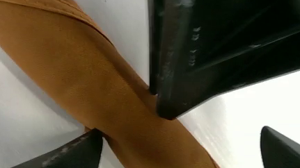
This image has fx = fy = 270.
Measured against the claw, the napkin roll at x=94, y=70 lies left.
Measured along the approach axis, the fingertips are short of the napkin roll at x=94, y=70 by 1.2cm.
